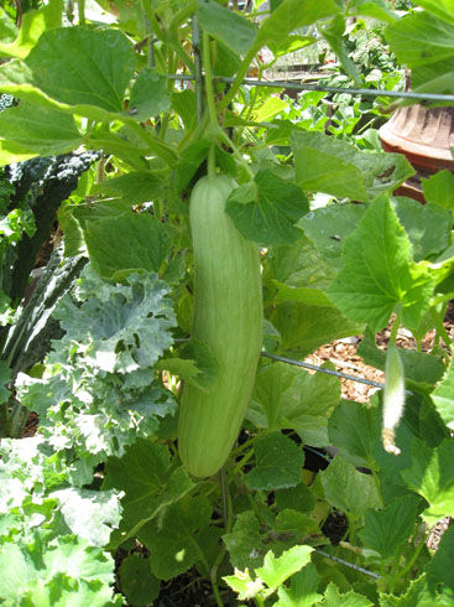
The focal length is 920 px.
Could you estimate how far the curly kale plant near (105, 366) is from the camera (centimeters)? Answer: 103.5 centimeters.
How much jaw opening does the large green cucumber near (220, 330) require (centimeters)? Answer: 8.1 centimeters.
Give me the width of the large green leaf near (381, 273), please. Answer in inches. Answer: 4.8 inches.
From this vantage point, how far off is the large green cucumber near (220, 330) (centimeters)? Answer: 111.0 centimeters.
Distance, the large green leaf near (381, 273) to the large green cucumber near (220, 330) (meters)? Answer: 0.259 meters.
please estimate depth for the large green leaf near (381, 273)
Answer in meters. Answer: 0.917 meters.
